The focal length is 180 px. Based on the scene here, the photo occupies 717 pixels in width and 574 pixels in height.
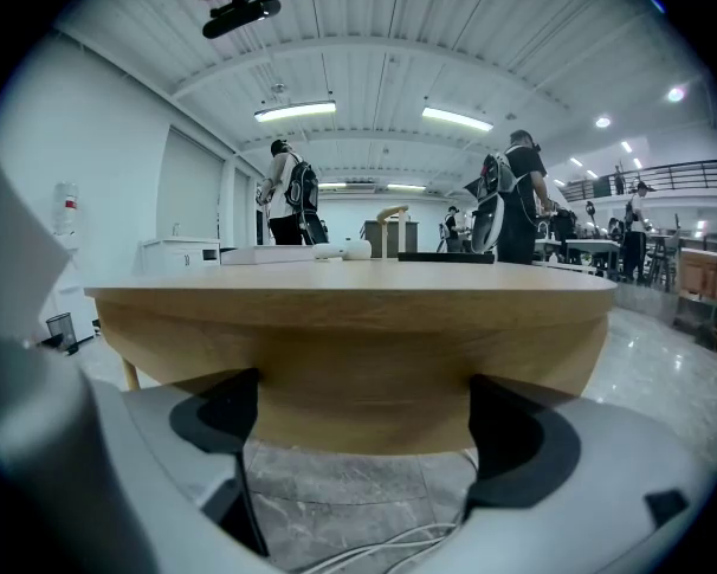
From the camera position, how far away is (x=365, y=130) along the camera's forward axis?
9.168 feet

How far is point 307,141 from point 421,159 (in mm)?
2820

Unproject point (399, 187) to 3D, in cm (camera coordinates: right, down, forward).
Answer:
(126.4, -311.7, 510.6)

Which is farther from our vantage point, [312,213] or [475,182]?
[475,182]

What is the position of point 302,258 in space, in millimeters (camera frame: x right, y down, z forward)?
(-139, -70, 429)

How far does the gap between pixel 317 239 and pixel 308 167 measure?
0.636 meters

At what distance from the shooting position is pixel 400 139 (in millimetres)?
2841

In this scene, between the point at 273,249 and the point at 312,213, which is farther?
the point at 312,213

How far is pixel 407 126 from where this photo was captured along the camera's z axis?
2.603m

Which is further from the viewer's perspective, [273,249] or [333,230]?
[333,230]

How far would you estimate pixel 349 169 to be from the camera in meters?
4.493

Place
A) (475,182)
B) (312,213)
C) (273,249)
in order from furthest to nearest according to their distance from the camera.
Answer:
(475,182) → (312,213) → (273,249)

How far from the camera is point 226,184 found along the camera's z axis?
9.461 feet

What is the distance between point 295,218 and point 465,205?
20.520 feet

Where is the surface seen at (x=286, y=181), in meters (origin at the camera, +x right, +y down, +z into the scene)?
(-0.599, -0.877, 1.316)

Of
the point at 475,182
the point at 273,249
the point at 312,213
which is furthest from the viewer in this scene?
the point at 475,182

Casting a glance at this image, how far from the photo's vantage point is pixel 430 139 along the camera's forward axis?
2823mm

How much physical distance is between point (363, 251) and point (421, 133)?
3.985 metres

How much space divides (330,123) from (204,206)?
8.962 ft

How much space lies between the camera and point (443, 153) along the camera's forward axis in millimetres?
3404

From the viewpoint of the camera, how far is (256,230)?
4.164 meters

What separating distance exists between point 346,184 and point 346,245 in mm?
5405

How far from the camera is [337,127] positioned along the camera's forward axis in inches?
106.06
